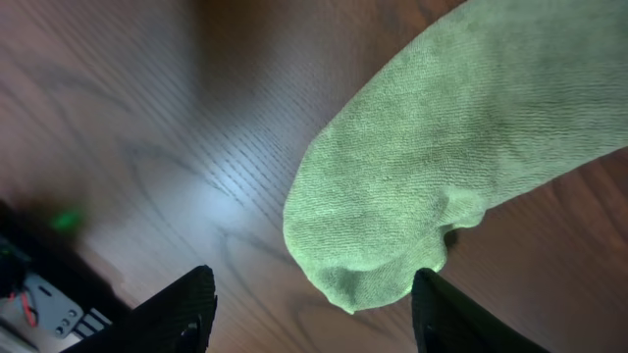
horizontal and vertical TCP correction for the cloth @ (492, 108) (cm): right by 10, then up by 3
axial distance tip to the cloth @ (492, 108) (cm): 11
